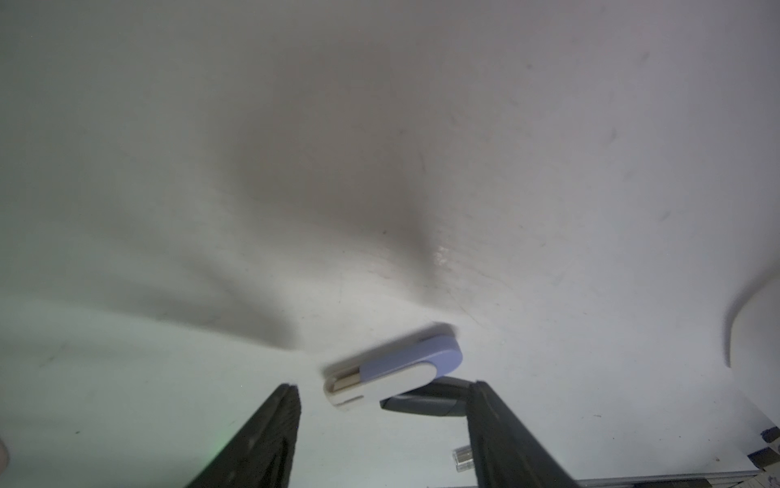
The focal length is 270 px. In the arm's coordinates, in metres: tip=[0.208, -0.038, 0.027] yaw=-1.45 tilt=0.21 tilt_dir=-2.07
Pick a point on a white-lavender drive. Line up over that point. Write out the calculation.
White-lavender drive: at (392, 372)
Going straight down, the gripper lands at: (378, 344)
Offset right in the image ≈ 0.005 m
Offset up in the image ≈ -0.010 m
Image right, in the arm's axes = (cos(yaw), sin(yaw)) = (cos(-1.45), sin(-1.45)) = (0.121, -0.993)
Image up, in the arm's axes = (-sin(yaw), cos(yaw)) = (0.993, 0.121)
Move = offset right × image right + offset up × image up = 0.005 × (0.121, -0.993) + (-0.010) × (0.993, 0.121) = (-0.009, -0.006) m
New position = tip + move = (0.208, -0.038) + (-0.009, -0.006) = (0.199, -0.044) m
Length of the move = √((-0.009)² + (-0.006)²) = 0.011 m
Already lined up (within 0.02 m)? 0.011 < 0.02, so yes
